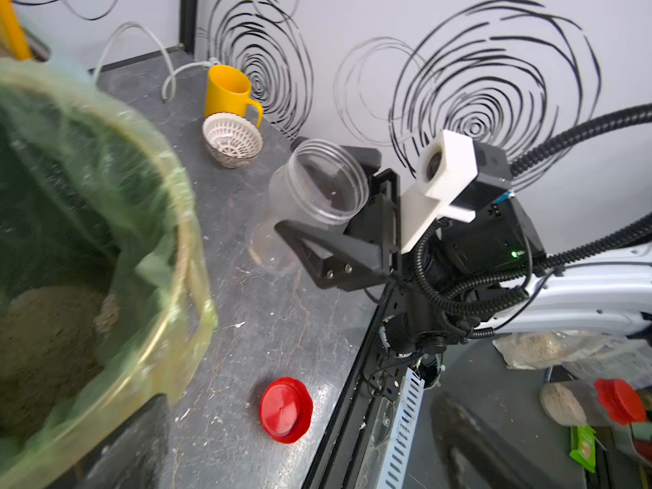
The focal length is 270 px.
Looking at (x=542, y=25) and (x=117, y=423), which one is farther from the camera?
(x=542, y=25)

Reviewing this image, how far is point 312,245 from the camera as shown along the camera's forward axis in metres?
0.22

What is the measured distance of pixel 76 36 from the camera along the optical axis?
1.556 ft

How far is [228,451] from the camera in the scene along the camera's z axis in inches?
12.94

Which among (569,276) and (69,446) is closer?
(69,446)

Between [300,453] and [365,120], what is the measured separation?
60.4cm

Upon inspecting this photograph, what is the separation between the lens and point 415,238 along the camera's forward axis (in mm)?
223

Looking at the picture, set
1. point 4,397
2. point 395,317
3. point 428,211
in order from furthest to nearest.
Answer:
point 395,317 → point 4,397 → point 428,211

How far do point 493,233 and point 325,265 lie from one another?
143mm

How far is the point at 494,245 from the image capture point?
0.25 meters

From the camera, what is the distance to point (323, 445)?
15.21 inches

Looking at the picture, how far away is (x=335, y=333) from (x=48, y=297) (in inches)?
15.47

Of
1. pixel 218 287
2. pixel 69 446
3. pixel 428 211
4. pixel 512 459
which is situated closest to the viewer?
pixel 512 459

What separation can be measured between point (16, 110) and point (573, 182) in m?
0.76

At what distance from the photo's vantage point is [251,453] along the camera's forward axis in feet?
1.11

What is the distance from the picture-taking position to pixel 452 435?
0.08 m

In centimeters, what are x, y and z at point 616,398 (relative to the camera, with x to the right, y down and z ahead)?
(51.1, 25.5, 53.3)

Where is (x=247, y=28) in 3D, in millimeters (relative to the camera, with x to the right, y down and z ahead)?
(-182, -467, 620)

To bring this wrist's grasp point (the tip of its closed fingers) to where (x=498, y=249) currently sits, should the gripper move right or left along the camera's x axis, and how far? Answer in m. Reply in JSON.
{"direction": "right", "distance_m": 0.153}

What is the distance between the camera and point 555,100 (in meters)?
0.49

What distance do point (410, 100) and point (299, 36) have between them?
26.8 centimetres

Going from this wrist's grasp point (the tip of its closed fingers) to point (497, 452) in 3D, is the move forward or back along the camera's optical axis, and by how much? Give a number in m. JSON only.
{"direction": "back", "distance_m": 0.025}

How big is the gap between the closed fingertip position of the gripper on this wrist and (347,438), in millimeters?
377

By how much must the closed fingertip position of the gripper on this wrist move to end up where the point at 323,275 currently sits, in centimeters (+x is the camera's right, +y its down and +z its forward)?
(0.6, -2.7, 14.0)

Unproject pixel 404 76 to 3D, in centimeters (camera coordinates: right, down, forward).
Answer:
(15.0, -30.6, 55.2)

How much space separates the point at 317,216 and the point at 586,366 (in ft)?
2.62

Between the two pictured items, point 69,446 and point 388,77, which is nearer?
point 69,446
